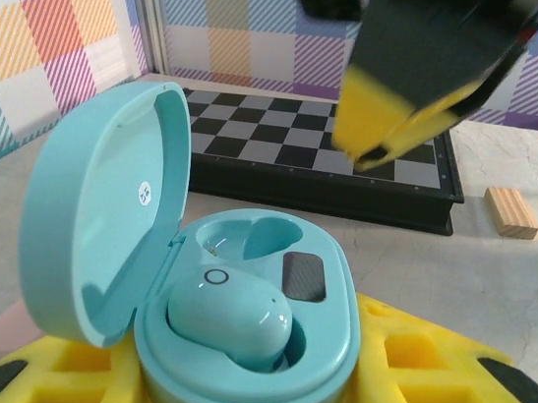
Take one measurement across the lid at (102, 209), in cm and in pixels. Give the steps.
Actual span ≈ 4.2 cm
Opposite edges: (68, 337), (136, 83)
Span in the image = √((136 − 68)² + (337 − 83)²) = 263 px
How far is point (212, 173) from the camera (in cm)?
41.2
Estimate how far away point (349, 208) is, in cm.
38.5
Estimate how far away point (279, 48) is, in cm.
70.2
